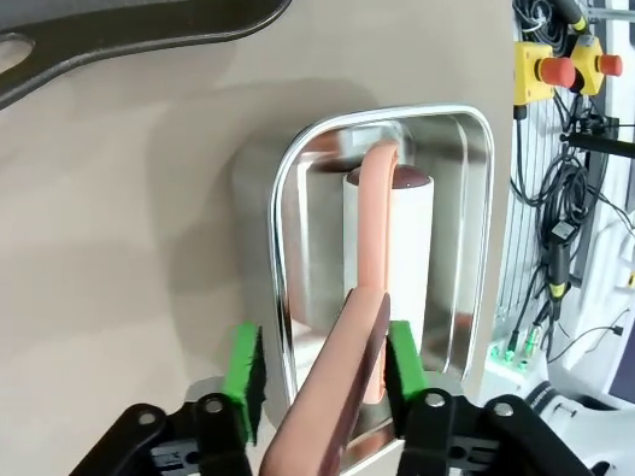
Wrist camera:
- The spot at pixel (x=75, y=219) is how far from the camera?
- Roughly 15.4 centimetres
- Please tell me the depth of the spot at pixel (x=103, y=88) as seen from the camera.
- Roughly 14.6 centimetres
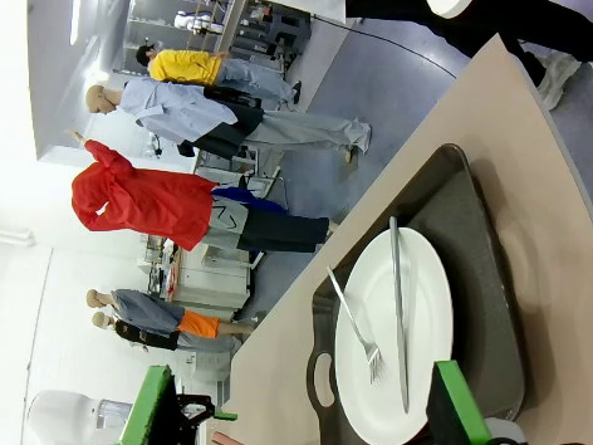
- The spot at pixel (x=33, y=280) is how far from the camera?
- Roughly 504.4 centimetres
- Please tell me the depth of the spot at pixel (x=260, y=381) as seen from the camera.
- Roughly 101.9 centimetres
